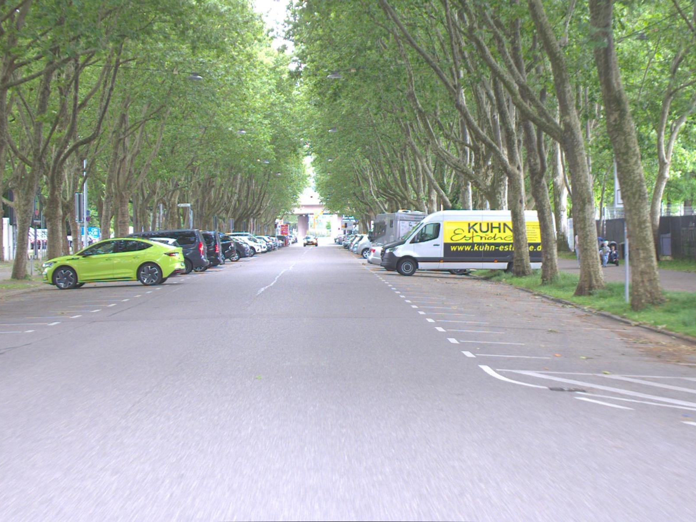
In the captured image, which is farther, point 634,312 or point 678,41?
point 678,41

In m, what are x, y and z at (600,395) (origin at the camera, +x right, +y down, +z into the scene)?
(2.63, 1.39, 15.52)

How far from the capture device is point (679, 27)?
67.8 m

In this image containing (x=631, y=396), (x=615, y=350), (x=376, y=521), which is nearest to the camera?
(x=376, y=521)

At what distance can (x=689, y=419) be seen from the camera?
13.6 meters

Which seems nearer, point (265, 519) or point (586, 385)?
point (265, 519)

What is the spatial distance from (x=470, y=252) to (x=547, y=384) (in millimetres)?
41740

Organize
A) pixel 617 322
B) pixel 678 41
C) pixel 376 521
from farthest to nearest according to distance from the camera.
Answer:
pixel 678 41 > pixel 617 322 > pixel 376 521

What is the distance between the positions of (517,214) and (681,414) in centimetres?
4455

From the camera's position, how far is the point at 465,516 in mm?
8301

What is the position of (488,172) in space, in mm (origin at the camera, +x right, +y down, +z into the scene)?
(6471, -4041, 68907)

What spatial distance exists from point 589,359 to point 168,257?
29.3 m

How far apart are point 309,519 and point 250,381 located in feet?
26.2

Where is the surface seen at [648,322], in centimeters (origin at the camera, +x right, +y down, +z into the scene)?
(613, 125, 3049)

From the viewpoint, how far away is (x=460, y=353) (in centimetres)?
2089

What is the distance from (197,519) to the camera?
26.6 feet

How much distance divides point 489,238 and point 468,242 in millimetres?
806

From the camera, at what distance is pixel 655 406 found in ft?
48.1

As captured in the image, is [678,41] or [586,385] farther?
[678,41]

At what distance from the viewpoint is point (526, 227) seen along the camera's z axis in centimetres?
5437

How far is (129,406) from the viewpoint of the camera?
13421 mm

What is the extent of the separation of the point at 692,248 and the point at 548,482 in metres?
56.4

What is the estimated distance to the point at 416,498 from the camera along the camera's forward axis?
29.0 ft
